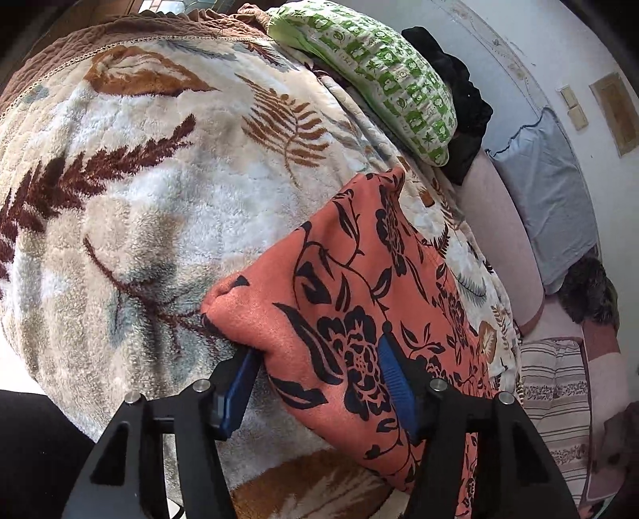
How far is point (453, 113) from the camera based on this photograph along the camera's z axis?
1.321 feet

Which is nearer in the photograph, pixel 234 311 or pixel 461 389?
pixel 234 311

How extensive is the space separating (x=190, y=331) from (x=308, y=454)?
0.343ft

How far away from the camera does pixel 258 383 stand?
12.3 cm

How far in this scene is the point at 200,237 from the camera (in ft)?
0.424

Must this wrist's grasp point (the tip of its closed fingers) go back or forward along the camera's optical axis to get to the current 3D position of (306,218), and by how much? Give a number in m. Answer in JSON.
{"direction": "forward", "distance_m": 0.059}

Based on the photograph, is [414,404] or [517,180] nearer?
[414,404]

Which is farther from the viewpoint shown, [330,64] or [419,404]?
[330,64]

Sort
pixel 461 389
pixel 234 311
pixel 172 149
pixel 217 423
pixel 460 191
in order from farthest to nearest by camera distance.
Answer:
pixel 460 191, pixel 461 389, pixel 172 149, pixel 234 311, pixel 217 423

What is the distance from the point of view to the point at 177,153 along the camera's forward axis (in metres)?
0.130

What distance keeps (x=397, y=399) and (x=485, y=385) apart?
1.166 feet

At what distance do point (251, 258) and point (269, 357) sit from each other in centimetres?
6.9

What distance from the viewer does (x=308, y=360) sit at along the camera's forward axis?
100 mm

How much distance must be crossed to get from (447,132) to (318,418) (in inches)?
21.64

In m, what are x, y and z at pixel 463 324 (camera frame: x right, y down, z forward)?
(0.211, 0.073, 0.307)

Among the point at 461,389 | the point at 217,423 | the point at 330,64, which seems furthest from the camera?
the point at 330,64

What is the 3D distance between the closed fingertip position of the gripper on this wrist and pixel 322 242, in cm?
5.4

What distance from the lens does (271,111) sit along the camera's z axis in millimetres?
225

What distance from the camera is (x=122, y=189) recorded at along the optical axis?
10.1 centimetres

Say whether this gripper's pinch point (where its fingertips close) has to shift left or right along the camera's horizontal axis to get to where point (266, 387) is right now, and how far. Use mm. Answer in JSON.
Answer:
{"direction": "left", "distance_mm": 29}

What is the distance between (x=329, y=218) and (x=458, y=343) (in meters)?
0.221

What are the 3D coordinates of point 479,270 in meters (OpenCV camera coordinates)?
(0.432, -0.012, 0.558)

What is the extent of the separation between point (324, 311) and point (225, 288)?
5.3cm

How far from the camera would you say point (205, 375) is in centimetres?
10.6

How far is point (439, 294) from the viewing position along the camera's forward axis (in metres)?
0.269

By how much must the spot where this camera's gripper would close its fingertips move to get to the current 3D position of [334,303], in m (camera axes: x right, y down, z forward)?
(0.009, -0.019, 0.004)

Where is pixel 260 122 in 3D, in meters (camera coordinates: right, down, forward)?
(-0.057, -0.151, 0.205)
